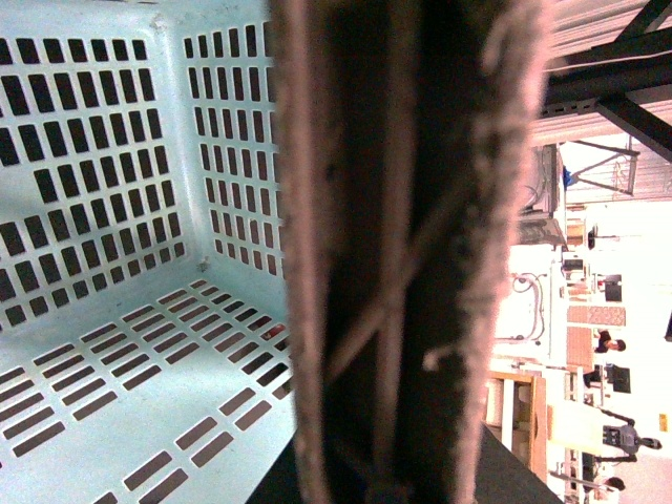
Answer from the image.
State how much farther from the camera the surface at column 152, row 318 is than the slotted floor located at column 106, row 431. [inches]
3.1 inches
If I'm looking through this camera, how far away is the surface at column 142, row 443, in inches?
9.1 inches
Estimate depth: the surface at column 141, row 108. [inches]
11.4 inches
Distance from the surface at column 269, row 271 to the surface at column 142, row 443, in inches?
5.4 inches
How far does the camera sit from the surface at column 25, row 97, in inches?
9.4 inches
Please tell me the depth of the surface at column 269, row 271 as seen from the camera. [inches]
12.3 inches
